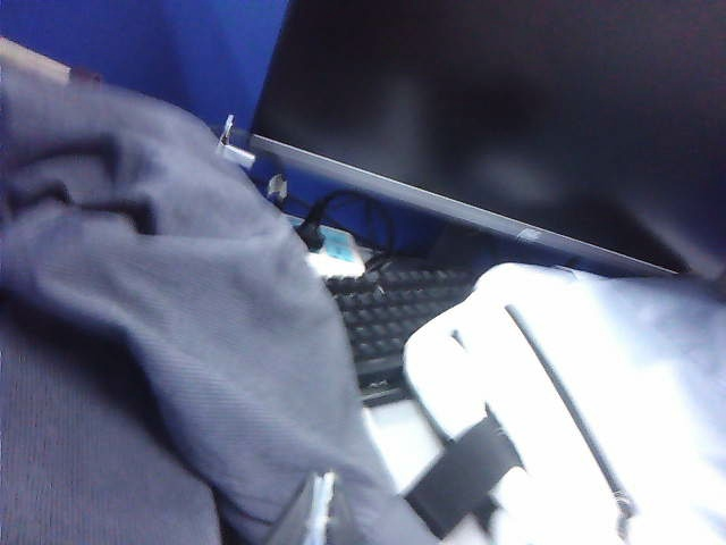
Question: At which pixel can you see a black keyboard, and how far away, in cm?
Answer: x=396, y=313, 48.2 cm

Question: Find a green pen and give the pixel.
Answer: I'd need a view that shows the green pen, and this one doesn't.

Question: Any gray clothes in view? Yes or no?
Answer: Yes.

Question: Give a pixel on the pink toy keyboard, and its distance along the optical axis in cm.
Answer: The camera can't see the pink toy keyboard from here.

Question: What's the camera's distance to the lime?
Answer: I don't see the lime anywhere in the frame.

